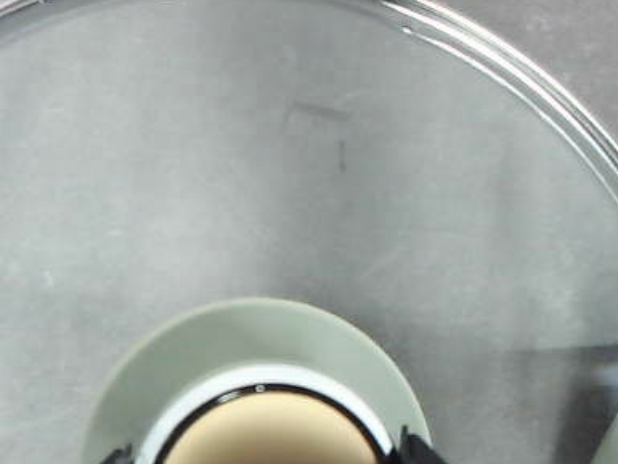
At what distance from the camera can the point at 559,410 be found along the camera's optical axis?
0.358 metres

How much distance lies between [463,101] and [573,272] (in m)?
0.103

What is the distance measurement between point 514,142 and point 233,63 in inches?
5.89

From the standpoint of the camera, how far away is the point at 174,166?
375 mm

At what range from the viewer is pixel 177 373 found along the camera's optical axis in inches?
5.33

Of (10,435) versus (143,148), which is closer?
(10,435)

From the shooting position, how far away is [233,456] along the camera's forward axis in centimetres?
11.1

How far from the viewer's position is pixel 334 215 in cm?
38.3

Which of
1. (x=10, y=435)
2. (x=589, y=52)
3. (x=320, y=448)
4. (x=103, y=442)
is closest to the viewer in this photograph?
(x=320, y=448)

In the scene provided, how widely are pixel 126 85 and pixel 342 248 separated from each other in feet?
0.450

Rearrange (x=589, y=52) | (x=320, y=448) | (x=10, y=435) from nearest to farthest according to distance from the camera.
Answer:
(x=320, y=448)
(x=10, y=435)
(x=589, y=52)

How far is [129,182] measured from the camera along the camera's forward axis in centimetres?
37.2

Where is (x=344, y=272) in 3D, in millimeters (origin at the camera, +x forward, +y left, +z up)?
(377, -18, -21)

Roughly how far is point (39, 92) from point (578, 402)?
0.996ft

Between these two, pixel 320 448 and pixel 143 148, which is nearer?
pixel 320 448

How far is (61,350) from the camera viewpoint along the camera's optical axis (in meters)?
0.355

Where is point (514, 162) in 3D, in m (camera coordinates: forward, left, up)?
(0.386, -0.106, 0.035)

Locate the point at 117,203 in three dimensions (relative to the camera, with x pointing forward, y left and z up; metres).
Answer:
(0.371, 0.098, 0.015)

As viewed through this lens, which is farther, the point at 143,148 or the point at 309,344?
the point at 143,148

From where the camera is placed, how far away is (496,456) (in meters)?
0.359

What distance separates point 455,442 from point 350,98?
0.592 feet

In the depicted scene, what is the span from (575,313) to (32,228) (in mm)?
271

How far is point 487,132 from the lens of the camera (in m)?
0.388
